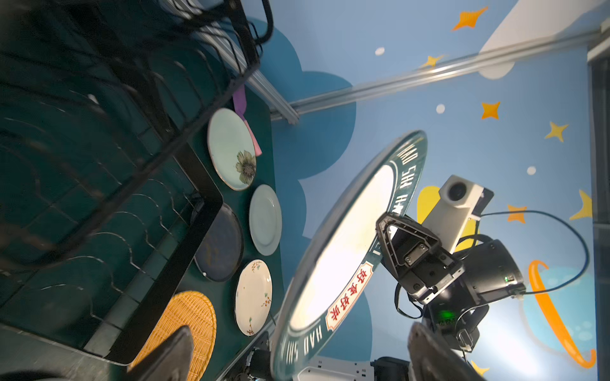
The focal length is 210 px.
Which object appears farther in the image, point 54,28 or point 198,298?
point 198,298

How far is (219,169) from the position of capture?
1.710 feet

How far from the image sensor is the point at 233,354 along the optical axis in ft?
1.802

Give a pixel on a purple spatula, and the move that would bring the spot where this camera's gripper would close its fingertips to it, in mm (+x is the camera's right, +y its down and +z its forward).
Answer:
(240, 101), offset (-170, -340, 511)

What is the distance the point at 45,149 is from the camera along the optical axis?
0.248 m

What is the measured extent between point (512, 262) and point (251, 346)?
2.015 ft

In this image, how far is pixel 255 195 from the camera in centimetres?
66.9

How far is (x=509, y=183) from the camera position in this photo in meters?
0.660

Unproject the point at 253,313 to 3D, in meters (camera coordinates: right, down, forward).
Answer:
(-0.138, 0.281, 0.631)

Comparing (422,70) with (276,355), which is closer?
(276,355)

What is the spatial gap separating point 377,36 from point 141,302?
73.2cm

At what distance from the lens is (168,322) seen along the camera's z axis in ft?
1.234

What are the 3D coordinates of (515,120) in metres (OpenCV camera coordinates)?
(0.654, -0.259, 0.651)

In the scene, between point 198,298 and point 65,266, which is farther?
point 198,298

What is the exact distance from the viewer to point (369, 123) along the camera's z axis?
786 mm

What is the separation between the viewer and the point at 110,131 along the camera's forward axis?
0.310m

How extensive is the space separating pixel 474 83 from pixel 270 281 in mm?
886

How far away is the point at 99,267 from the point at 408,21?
0.751m
